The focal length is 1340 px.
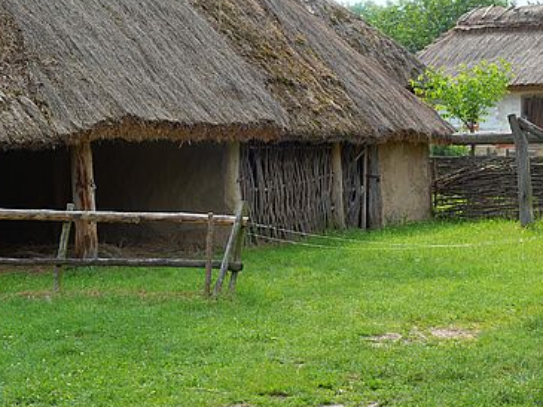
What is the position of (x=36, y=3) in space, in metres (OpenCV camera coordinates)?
(-2.74, -2.34, 15.45)

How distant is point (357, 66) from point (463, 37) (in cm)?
1425

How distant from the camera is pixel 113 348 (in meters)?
9.18

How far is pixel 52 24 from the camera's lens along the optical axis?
1526cm

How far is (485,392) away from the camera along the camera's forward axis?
7.57 metres

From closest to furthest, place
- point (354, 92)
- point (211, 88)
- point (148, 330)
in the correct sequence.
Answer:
1. point (148, 330)
2. point (211, 88)
3. point (354, 92)

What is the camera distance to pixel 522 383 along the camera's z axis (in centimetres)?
779

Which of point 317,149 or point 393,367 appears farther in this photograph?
point 317,149

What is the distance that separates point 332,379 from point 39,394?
1759mm

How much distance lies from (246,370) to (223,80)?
880cm

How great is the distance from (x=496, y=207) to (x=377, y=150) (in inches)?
74.7

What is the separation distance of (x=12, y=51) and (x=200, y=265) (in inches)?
167

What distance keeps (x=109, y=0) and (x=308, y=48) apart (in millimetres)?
4239

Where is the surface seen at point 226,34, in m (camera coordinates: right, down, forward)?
(-0.61, -2.31, 18.30)

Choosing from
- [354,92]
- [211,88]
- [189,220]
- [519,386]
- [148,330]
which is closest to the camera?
[519,386]

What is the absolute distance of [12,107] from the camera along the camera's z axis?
13.5 metres

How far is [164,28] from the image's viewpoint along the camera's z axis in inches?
668

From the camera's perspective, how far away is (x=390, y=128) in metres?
19.1

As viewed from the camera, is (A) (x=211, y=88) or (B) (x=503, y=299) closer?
(B) (x=503, y=299)

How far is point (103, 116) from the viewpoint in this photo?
14153mm

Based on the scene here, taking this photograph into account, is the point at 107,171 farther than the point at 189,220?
Yes

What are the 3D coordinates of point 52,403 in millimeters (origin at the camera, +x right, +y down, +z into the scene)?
(-1231, 1129, 7498)

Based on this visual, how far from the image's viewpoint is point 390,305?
36.6ft
